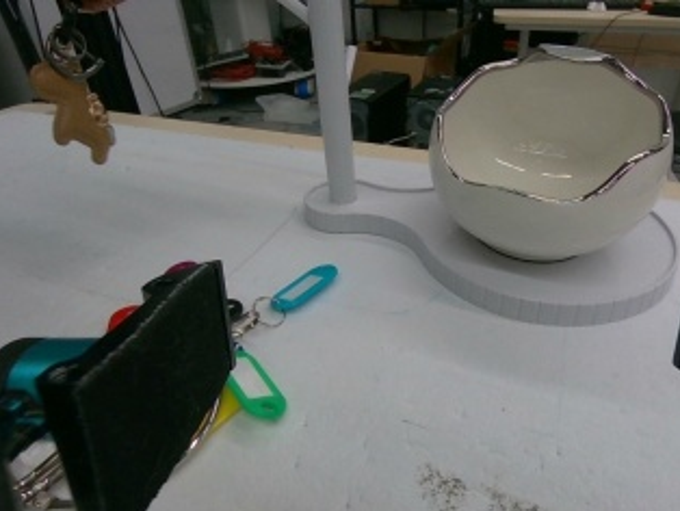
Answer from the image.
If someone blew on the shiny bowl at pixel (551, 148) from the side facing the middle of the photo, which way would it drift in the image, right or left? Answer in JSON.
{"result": "right"}
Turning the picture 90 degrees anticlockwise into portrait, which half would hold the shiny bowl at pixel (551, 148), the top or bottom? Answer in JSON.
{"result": "top"}
